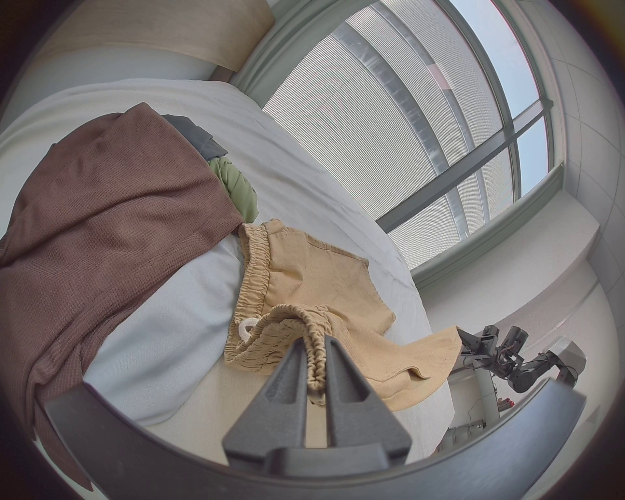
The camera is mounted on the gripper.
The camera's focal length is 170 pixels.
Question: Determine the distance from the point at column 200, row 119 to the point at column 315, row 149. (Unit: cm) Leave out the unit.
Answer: 91.4

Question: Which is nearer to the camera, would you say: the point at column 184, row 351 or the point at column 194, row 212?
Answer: point at column 184, row 351

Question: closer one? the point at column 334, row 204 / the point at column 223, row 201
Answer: point at column 223, row 201

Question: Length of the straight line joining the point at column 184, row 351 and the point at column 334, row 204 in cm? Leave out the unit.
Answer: 66.4

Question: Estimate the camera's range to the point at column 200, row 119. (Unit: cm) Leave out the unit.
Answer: 30.3

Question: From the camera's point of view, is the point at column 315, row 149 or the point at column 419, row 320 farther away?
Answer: point at column 315, row 149

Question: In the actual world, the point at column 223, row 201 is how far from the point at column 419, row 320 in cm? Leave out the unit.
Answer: 102.5

